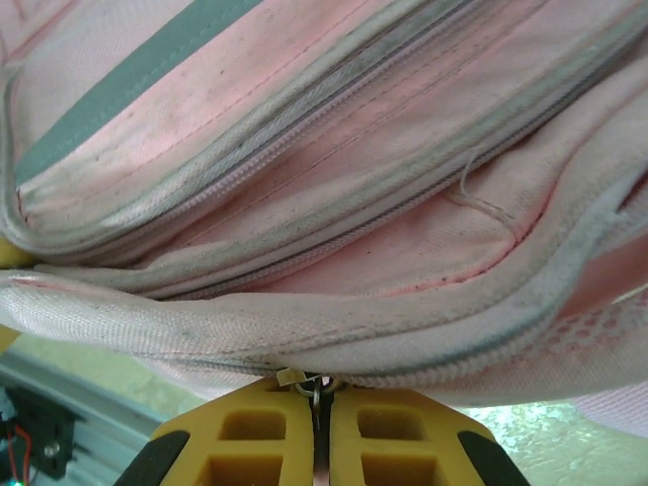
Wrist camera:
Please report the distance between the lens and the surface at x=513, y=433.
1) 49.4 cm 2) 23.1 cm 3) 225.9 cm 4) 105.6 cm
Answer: 2
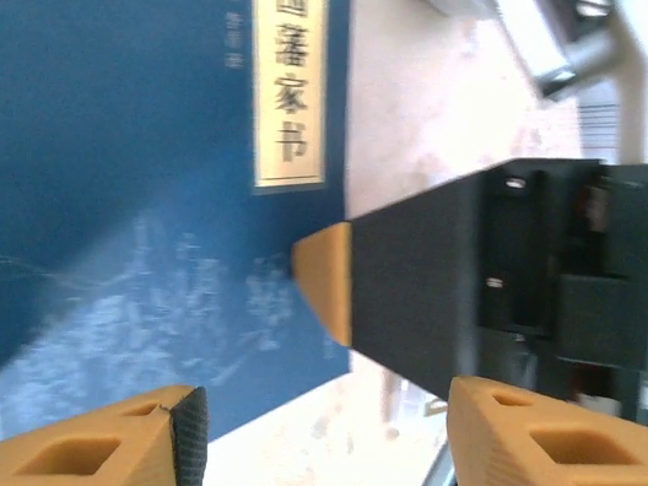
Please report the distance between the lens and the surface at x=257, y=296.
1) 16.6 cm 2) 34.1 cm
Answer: 1
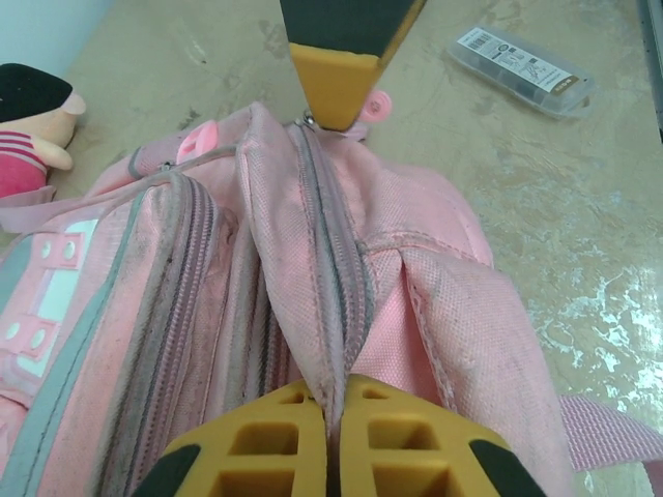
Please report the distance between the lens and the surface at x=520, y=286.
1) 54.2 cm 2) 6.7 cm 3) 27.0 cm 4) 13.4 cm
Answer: 3
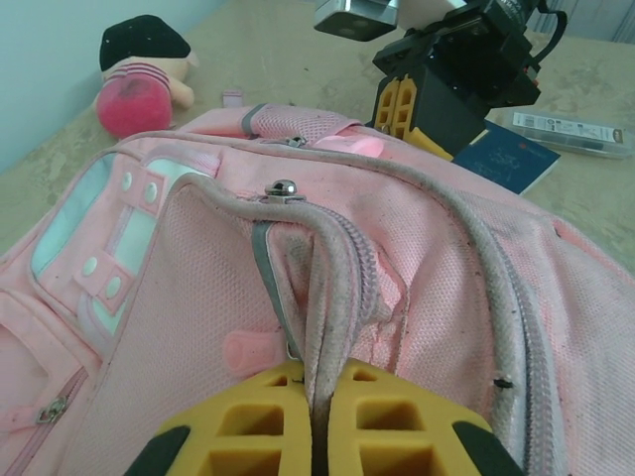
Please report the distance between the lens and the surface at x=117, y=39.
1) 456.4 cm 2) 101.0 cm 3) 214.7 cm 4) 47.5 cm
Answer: 4
